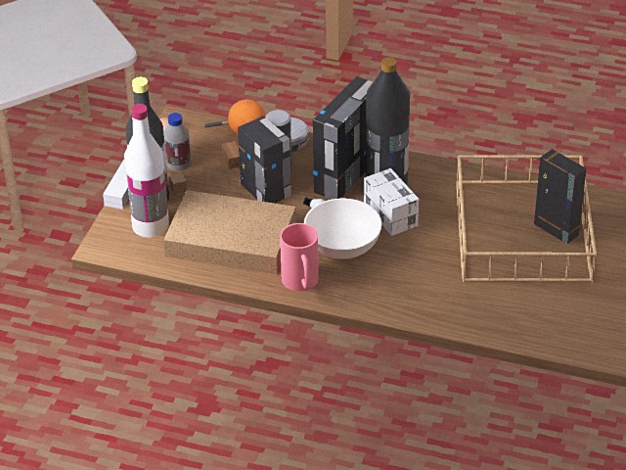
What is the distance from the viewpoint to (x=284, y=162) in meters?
3.628

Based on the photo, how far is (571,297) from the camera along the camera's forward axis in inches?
136.33

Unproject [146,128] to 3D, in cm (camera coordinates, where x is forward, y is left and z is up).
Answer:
(345.8, 32.5, 20.7)

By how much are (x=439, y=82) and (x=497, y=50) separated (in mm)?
251

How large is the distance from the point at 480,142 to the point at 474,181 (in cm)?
152.1

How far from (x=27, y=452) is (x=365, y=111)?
4.356 ft

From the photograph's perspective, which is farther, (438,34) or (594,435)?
(438,34)

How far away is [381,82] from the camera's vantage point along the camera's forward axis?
3536 millimetres

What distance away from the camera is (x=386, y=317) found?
11.244 ft

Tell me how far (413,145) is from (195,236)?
177.6 cm

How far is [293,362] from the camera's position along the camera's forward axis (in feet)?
14.959

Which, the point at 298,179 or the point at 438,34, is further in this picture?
the point at 438,34

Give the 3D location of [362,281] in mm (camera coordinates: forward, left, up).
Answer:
(3504, -98, -92)

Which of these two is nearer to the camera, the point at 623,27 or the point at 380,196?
the point at 380,196

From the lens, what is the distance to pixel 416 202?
11.736 feet

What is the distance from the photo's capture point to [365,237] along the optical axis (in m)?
3.586

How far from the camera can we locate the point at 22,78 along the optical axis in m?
4.715
